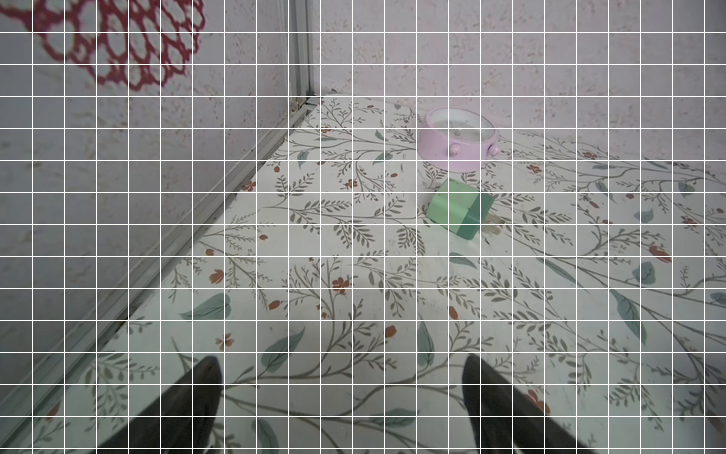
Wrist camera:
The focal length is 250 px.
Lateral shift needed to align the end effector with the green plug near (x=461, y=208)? right by 98 mm
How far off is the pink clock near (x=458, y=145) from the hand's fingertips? ~246 mm
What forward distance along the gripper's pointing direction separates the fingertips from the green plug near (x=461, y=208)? ~134 mm
